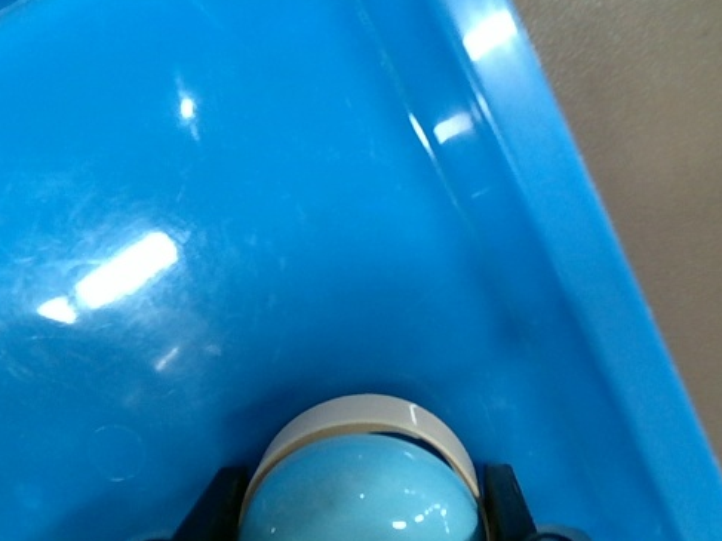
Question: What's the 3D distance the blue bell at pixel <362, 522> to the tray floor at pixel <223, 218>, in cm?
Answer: The distance is about 8.0 centimetres.

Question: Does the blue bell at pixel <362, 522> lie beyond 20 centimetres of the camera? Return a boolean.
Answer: False

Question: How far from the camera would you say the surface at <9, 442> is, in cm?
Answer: It's roughly 16.2 centimetres from the lens.

